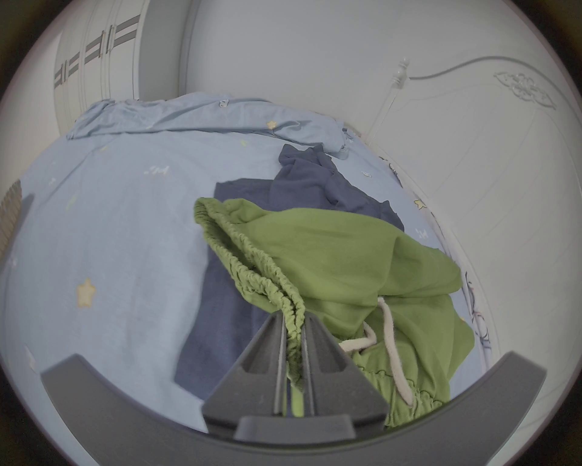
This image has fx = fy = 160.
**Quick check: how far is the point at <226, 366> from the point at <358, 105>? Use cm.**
159.2

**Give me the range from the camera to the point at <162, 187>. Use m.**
0.207

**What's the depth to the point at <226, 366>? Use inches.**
3.9

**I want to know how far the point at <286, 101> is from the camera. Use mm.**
1051

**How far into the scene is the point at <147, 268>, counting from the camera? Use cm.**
13.4

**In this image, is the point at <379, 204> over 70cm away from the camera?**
No.

